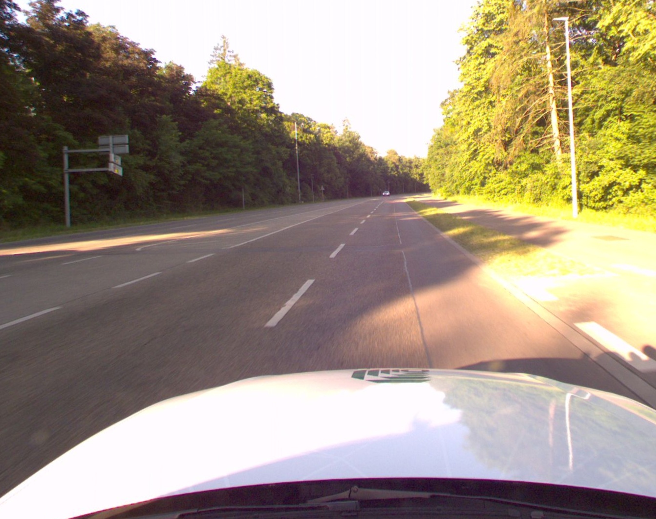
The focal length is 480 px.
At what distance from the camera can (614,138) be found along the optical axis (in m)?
19.4

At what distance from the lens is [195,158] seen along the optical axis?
44.3 meters

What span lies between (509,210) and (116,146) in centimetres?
2373

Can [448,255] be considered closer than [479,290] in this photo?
No

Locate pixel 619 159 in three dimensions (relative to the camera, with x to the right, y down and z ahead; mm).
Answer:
(11001, -3643, 16404)

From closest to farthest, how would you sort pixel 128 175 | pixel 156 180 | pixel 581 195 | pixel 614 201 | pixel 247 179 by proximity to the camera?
pixel 614 201 < pixel 581 195 < pixel 128 175 < pixel 156 180 < pixel 247 179

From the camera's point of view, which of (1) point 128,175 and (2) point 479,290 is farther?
(1) point 128,175

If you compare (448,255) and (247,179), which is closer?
(448,255)

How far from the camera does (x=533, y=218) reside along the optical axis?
71.0 ft

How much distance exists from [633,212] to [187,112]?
126ft

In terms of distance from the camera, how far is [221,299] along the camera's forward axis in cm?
734

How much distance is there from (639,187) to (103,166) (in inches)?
1206

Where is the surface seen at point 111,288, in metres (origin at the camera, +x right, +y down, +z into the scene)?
(-3.56, 0.41, 8.63)

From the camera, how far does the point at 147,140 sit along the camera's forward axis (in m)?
42.8

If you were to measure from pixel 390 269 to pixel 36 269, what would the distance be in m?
7.79

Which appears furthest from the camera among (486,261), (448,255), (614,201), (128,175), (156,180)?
(156,180)

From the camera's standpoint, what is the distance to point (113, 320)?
6.38m

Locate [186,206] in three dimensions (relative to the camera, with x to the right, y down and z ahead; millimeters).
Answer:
(-12543, -4962, 44521)

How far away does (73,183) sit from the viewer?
3040 centimetres

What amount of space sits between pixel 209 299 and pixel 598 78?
95.6 feet

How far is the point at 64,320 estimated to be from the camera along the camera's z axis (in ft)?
21.5

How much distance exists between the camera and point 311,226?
22.2 metres

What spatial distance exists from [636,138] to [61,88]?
32.5m
